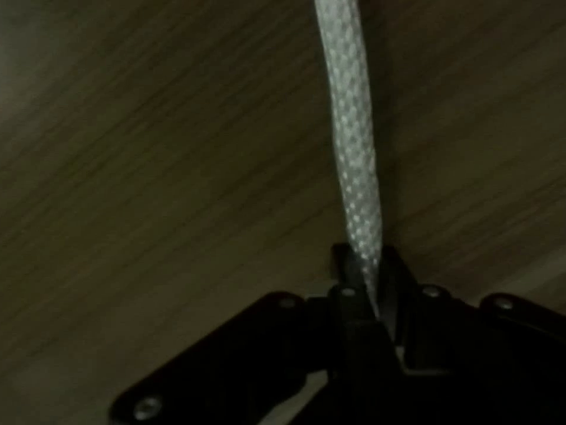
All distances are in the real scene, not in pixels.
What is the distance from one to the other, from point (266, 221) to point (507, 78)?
0.103 meters

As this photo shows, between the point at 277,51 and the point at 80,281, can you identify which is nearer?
the point at 277,51

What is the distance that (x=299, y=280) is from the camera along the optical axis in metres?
0.180

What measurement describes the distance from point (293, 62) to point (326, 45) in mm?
16

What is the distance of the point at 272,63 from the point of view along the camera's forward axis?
15.3cm

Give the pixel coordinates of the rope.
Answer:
(353, 123)

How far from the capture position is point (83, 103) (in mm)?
158

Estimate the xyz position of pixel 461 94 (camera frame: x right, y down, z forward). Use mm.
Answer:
(65, -43, 157)

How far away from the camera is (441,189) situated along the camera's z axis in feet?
0.552

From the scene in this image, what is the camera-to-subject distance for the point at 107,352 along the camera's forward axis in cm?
19.3

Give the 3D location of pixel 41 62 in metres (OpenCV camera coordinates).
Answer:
(-0.085, -0.053, 0.153)

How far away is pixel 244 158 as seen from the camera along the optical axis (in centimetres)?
16.4

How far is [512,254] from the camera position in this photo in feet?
0.582

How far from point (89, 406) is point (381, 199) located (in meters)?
0.163

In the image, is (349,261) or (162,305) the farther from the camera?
(162,305)

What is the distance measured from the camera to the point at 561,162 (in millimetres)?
165

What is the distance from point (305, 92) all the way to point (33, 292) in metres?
0.139
